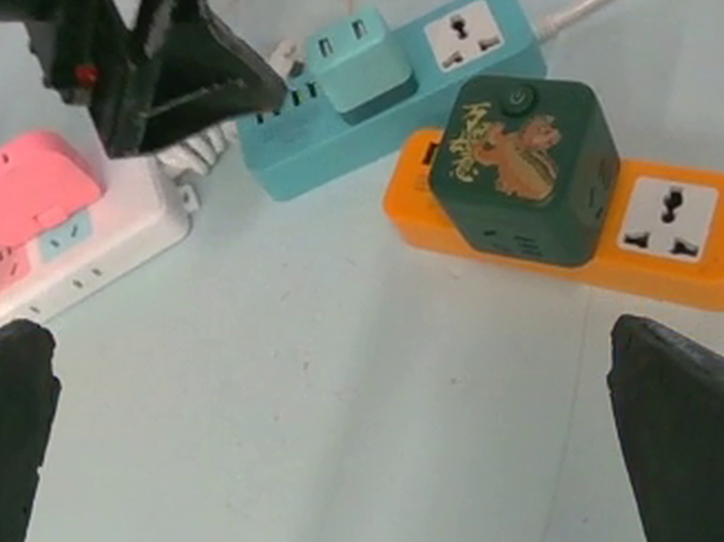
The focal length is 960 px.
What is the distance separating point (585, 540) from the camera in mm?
384

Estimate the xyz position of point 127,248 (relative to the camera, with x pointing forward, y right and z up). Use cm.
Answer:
(50.8, -12.6, 1.2)

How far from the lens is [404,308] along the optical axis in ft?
1.498

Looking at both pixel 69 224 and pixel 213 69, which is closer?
pixel 213 69

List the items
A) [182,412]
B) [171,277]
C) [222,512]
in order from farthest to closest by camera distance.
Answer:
[171,277] → [182,412] → [222,512]

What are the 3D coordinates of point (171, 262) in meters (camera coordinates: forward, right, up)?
(0.519, -0.105, 0.005)

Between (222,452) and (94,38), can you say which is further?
(222,452)

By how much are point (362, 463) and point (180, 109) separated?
0.176 m

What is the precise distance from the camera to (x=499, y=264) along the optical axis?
1.466ft

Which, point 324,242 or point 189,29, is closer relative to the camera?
point 189,29

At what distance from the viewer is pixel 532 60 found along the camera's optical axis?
46.6 centimetres

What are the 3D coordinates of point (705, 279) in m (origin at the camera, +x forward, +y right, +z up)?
(0.380, 0.135, -0.003)

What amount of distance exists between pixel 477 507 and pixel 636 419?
0.907ft

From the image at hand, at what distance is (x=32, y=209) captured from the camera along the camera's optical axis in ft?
1.639

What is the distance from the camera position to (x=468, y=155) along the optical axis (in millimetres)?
369

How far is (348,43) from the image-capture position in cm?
43.6

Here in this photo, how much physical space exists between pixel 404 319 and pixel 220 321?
0.101 metres

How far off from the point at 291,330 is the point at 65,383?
0.135 m

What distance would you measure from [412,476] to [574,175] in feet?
0.502

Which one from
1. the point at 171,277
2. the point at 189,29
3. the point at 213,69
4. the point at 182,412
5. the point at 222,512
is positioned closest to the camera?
the point at 189,29

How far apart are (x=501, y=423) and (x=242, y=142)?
0.199 metres

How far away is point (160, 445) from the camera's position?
47.5 centimetres

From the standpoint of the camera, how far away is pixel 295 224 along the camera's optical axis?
501mm
